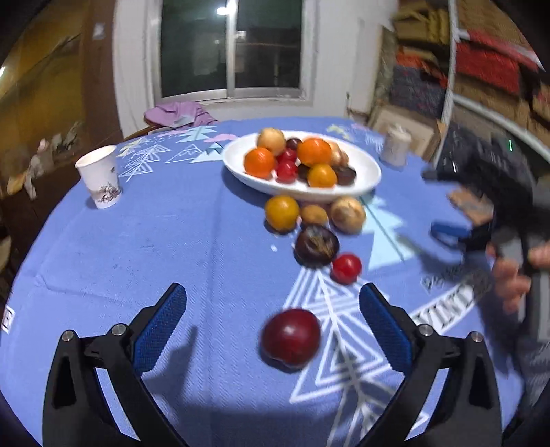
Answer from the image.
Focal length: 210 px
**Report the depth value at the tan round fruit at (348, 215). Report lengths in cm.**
22 cm from the camera.

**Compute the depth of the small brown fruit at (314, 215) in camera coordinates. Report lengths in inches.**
Roughly 9 in.

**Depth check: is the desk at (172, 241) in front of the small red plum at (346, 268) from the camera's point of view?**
no

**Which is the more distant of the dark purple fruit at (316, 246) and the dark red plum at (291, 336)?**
That's the dark purple fruit.

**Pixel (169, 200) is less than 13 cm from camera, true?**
no

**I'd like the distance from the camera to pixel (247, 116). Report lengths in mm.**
Somewhere near 1327 mm.

